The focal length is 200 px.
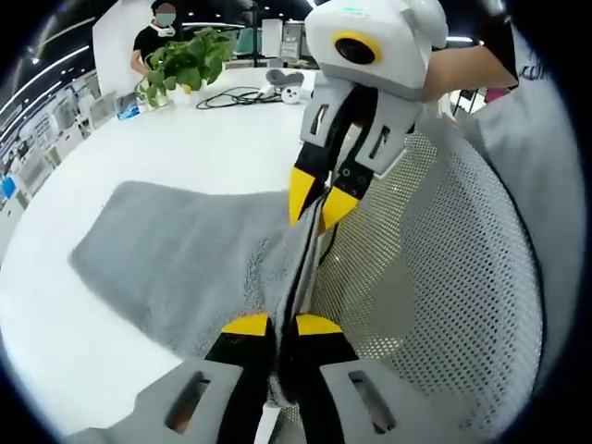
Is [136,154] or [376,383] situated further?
[136,154]

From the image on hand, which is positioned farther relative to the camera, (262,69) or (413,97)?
(262,69)

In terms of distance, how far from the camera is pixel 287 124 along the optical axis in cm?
42.8

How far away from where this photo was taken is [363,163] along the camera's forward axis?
4.91 inches

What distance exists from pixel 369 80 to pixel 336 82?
1.21 inches

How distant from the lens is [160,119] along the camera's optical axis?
0.486 m

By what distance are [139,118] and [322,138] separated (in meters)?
0.840

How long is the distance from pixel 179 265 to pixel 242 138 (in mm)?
299

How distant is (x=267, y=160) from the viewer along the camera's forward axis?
324 mm

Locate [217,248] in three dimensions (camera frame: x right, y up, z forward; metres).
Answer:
(-0.074, -0.024, 0.192)

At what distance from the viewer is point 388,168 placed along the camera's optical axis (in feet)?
0.389

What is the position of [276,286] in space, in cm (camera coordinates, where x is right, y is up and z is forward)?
(-0.9, -4.1, 12.8)

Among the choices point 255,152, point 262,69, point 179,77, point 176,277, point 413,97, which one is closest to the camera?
point 413,97

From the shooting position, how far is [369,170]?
124 mm

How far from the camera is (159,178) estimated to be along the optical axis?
289mm

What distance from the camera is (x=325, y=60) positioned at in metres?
0.097

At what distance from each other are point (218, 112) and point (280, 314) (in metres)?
0.576

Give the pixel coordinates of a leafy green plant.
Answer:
(190,57)

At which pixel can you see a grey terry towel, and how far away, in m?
(176, 268), 0.176 m
